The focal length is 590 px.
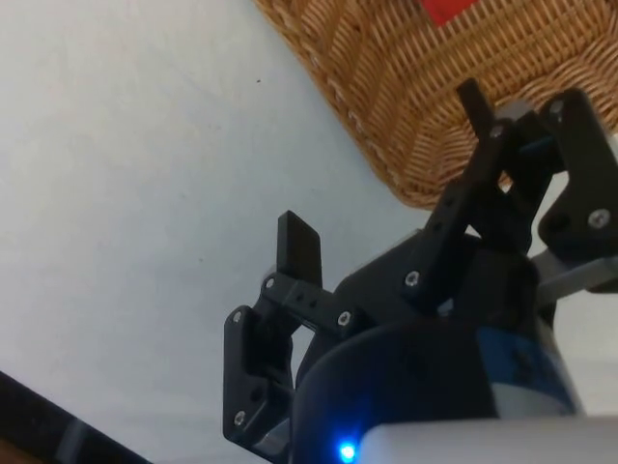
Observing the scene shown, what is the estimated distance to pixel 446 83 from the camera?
0.386m

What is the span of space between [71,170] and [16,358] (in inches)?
10.58

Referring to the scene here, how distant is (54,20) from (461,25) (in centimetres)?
26.0

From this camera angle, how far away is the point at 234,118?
1.398ft

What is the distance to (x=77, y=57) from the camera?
1.317 ft

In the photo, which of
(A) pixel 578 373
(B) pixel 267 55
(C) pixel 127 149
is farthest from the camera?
(A) pixel 578 373

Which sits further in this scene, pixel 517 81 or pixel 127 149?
pixel 127 149

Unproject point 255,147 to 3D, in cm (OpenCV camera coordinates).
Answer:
(-4.2, -7.2, 44.1)

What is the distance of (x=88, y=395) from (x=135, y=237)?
0.837ft

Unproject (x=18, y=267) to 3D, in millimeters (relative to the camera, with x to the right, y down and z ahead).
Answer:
(-263, 22, 535)

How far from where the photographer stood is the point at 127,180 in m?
0.466

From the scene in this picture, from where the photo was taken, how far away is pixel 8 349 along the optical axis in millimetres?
613

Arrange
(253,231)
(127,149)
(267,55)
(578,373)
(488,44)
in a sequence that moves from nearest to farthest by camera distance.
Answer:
(488,44)
(267,55)
(127,149)
(253,231)
(578,373)

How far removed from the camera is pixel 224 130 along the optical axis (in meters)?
0.432

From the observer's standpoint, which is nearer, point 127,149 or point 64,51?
point 64,51

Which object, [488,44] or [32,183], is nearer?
[488,44]

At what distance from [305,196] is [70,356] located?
1.069 feet

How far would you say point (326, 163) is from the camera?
448 mm

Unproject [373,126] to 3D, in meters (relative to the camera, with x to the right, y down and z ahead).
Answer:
(0.039, -0.073, 0.367)

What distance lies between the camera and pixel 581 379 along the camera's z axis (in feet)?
2.004

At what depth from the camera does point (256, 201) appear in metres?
0.474

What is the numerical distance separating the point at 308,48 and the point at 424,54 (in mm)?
88

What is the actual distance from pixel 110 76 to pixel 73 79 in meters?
0.027
